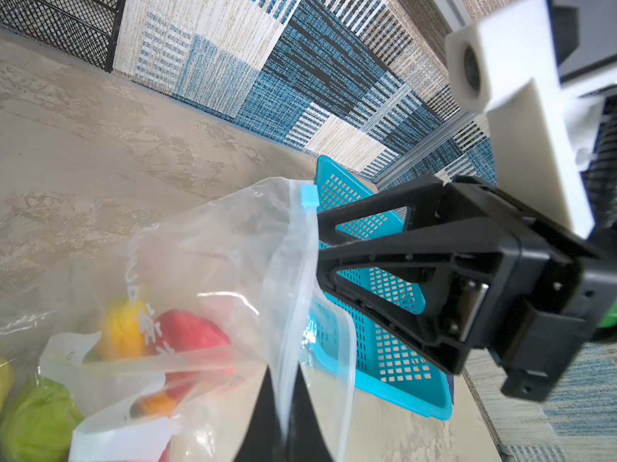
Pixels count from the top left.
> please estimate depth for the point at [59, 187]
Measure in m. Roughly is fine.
0.26 m
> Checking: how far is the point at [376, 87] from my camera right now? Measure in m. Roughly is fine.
0.61 m
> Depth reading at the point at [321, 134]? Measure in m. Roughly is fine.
0.68 m
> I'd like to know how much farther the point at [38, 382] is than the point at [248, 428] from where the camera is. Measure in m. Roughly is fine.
0.12 m
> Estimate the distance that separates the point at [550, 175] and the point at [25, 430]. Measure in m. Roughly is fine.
0.33 m
